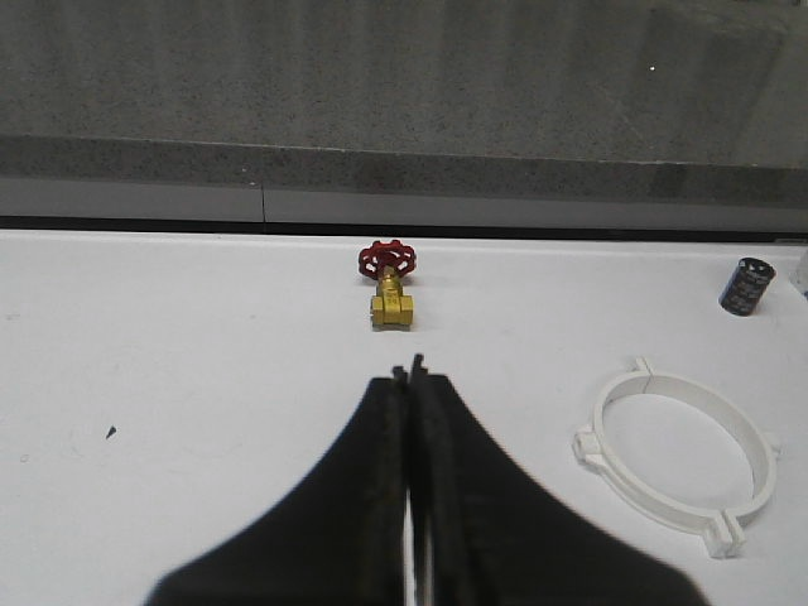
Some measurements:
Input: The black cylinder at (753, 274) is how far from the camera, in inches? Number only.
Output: 21.6
